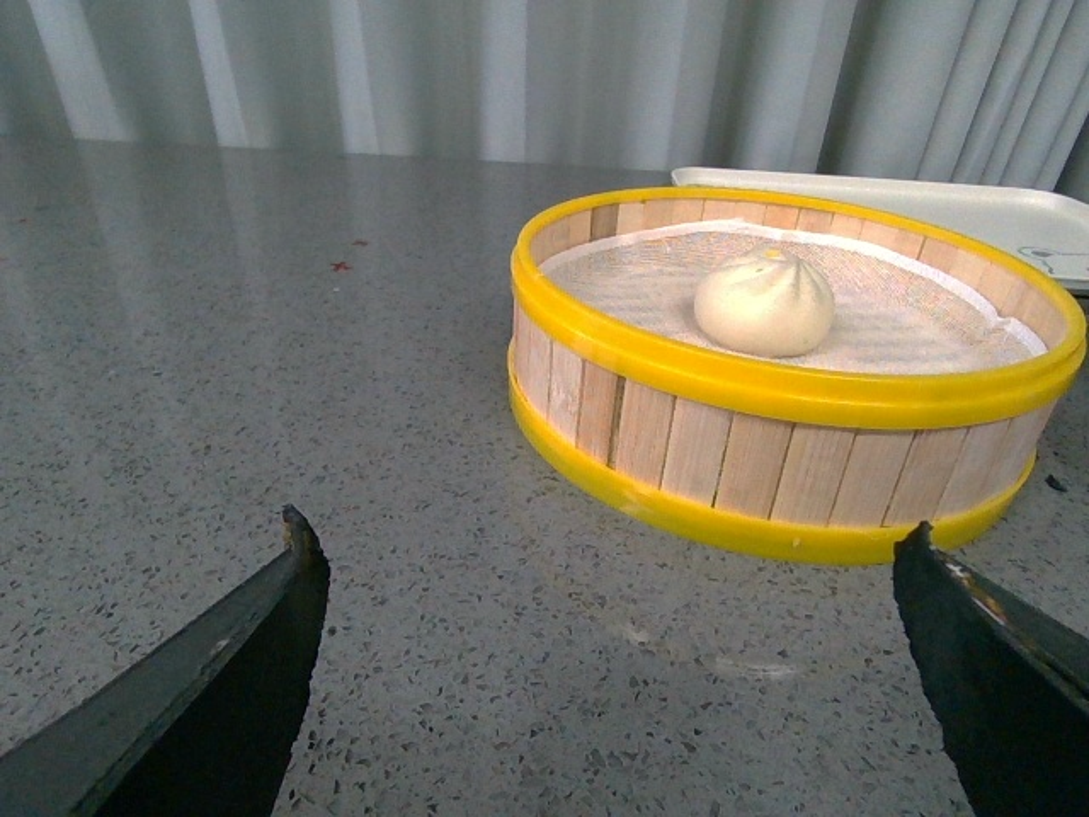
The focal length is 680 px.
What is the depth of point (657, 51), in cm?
65.9
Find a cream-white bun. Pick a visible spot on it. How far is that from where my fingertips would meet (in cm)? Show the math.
Where the fingertips would meet: at (603, 561), depth ≈ 10.2 cm
Cream-white bun: at (764, 305), depth ≈ 26.9 cm
Ahead = object depth − fingertip depth = 26.9 − 10.2 = 16.7 cm
Right of the fingertips ≈ 7.9 cm
Down from the fingertips ≈ -6.6 cm
Distance = √(ahead² + right² + down²) = √(16.7² + 7.9² + (-6.6)²) = 19.6 cm
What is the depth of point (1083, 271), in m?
0.484
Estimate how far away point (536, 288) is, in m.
0.236
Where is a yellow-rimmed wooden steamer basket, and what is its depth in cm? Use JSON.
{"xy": [749, 462], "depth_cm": 20.3}
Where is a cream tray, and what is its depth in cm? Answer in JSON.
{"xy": [1021, 211], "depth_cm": 64.8}
